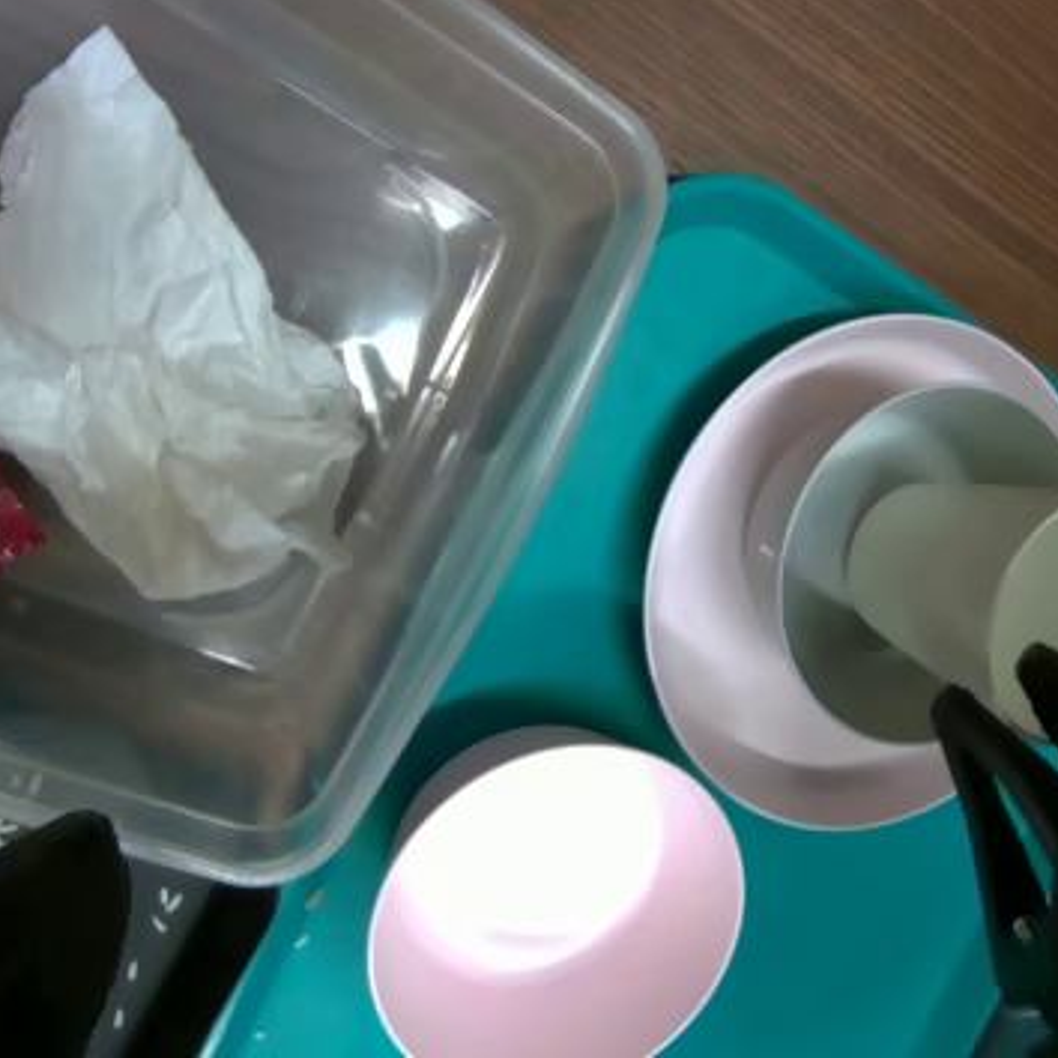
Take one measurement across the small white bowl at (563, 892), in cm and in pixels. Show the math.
Physical span ≈ 11.5 cm
Edge pixels: (381, 892), (742, 892)
Apparent span = 742 − 381 = 361 px
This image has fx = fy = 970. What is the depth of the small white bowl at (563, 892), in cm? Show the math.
Depth = focal length × physical span / apparent span = 970 × 11.5 / 361 = 30.9 cm
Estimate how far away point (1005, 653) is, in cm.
27.2
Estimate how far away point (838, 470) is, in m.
0.326
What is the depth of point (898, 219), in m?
0.345
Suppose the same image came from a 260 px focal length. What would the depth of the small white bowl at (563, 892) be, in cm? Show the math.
Depth = focal length × physical span / apparent span = 260 × 11.5 / 361 = 8.3 cm
